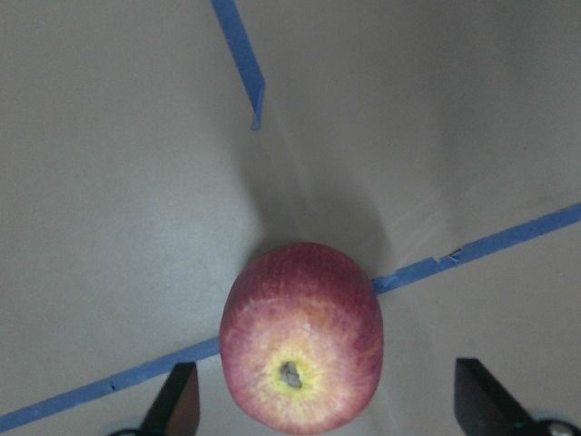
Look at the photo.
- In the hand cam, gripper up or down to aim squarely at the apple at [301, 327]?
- Up from the camera's view.
